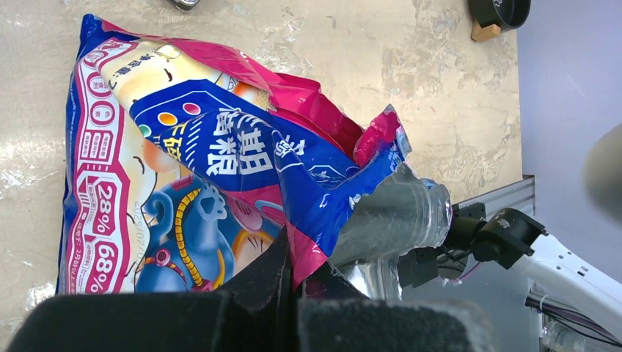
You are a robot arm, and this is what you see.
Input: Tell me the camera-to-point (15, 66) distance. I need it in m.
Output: 0.300
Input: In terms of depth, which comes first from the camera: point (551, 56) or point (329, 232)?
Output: point (329, 232)
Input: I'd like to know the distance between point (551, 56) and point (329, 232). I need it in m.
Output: 0.784
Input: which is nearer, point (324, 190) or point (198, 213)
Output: point (324, 190)
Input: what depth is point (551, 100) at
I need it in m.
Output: 0.667
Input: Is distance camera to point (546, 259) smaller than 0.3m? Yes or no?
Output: No.
